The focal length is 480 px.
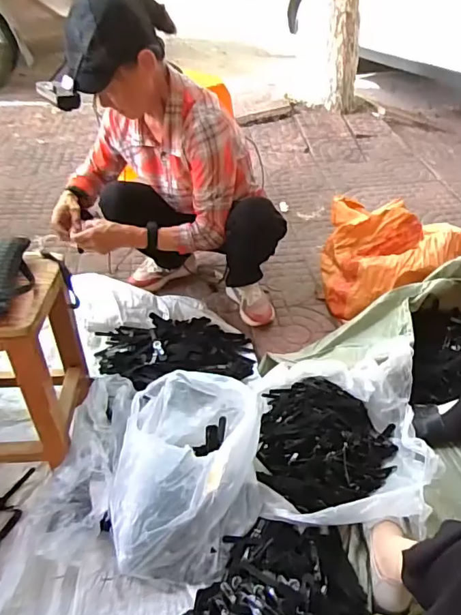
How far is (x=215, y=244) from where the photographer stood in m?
1.174

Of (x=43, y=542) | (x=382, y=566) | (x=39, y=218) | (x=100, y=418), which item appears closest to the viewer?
(x=382, y=566)

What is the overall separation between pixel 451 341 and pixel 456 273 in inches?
7.84

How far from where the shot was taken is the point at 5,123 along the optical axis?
2.439 meters

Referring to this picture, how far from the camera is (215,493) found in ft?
2.615

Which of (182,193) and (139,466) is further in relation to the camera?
(182,193)

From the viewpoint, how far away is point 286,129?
7.517 feet

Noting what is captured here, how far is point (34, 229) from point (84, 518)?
120.3 cm

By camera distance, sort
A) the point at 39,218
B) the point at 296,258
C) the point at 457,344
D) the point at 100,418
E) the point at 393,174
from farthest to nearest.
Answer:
the point at 393,174
the point at 39,218
the point at 296,258
the point at 457,344
the point at 100,418

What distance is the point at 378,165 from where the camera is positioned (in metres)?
2.029

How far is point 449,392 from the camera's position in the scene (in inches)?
39.34

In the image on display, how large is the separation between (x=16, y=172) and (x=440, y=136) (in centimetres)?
197.5

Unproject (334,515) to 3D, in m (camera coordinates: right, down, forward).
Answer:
(0.184, 0.358, 0.799)

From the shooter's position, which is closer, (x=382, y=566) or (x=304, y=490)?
(x=382, y=566)

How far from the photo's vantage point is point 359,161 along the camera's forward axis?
6.738ft

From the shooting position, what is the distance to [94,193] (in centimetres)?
128.3

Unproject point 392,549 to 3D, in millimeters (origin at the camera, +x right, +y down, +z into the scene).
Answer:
(266, 392, 736)

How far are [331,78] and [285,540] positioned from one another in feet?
7.153

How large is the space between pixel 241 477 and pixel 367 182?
1.430 metres

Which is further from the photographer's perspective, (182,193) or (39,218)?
(39,218)

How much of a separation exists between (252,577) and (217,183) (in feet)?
2.617

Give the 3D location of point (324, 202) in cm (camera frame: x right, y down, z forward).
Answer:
(37.9, -40.9, 184.1)

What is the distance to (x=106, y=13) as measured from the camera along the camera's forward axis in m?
0.911
